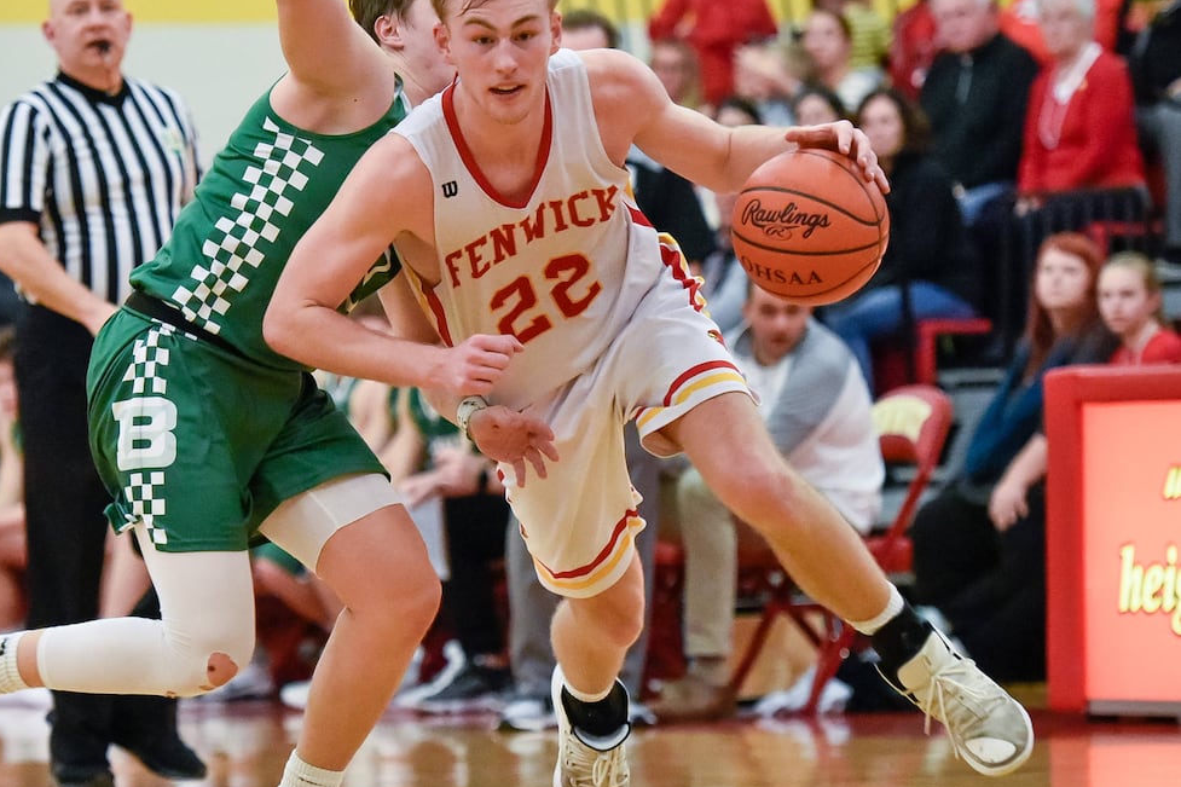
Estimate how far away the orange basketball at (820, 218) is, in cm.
730.8
